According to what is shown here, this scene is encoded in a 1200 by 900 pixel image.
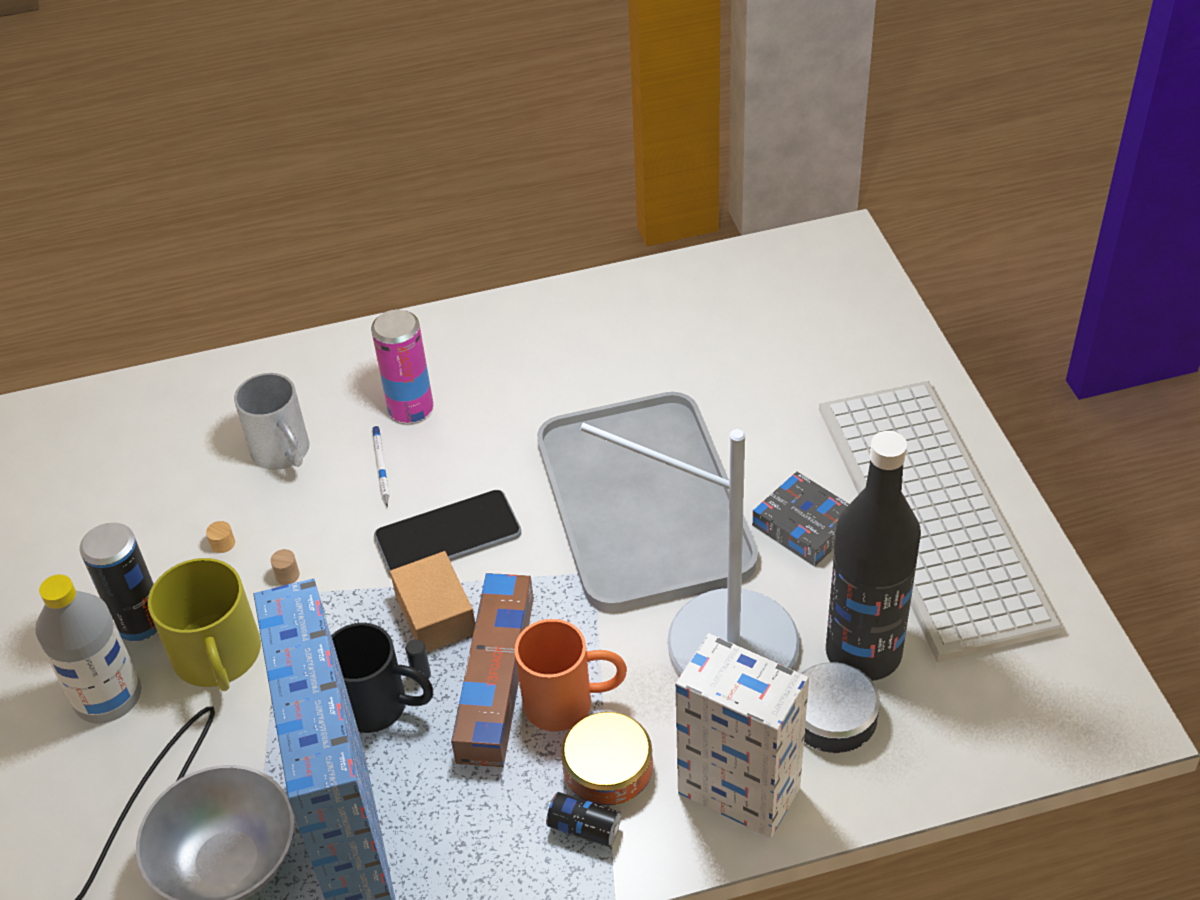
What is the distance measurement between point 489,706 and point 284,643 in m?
0.286

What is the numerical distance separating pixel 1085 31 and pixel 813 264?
1747 mm

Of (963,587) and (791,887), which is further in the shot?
(791,887)

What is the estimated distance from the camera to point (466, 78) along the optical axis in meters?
3.430

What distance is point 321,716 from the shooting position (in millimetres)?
1268

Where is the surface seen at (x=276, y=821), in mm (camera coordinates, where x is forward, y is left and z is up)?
(1494, 296, -340)

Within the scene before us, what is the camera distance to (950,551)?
167.4 cm

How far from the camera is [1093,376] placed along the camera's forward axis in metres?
2.681

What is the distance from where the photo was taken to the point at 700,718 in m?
1.402

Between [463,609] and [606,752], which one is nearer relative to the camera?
[606,752]

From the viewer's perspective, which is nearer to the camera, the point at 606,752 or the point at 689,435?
the point at 606,752

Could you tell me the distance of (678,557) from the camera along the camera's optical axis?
170.2 centimetres

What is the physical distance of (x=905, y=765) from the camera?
1.526 m

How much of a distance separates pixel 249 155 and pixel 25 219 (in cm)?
45.1

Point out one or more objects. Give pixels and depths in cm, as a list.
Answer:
- can [607, 758]: 150.5 cm
- bottle [874, 567]: 146.2 cm

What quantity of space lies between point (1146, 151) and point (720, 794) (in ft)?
4.351

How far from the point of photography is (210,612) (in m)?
1.678

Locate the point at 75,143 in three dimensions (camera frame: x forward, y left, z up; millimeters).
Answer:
(3341, 1075, 628)
